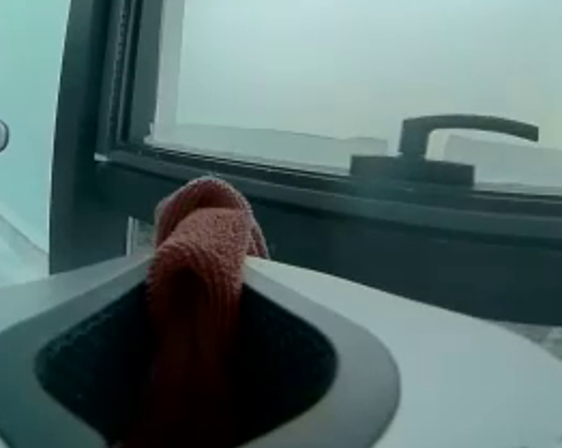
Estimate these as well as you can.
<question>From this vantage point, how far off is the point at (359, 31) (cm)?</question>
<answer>33.1</answer>
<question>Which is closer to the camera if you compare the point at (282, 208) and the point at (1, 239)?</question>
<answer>point at (282, 208)</answer>
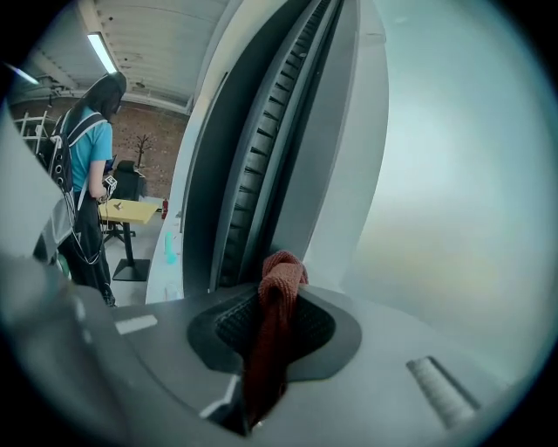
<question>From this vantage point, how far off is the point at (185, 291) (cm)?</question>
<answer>12.3</answer>
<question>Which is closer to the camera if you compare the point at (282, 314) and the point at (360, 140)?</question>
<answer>point at (282, 314)</answer>
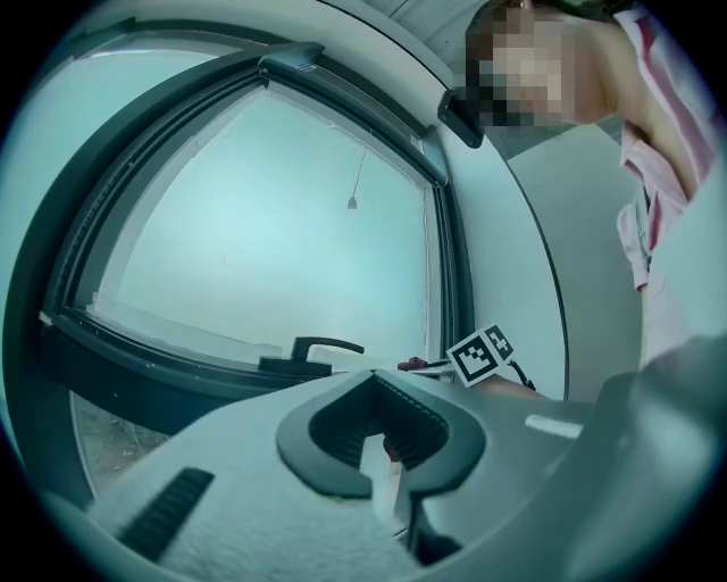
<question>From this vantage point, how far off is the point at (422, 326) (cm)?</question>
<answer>50.4</answer>
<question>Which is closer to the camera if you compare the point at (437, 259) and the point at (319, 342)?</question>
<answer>point at (319, 342)</answer>
